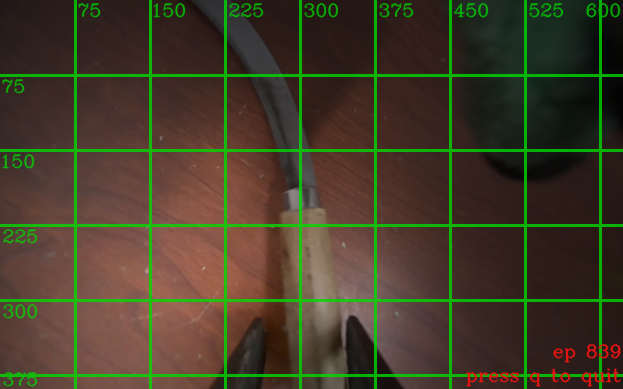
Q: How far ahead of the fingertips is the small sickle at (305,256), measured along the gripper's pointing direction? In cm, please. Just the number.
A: 0.5
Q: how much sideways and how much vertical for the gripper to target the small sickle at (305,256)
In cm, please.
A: 0.1 left / 3.1 up
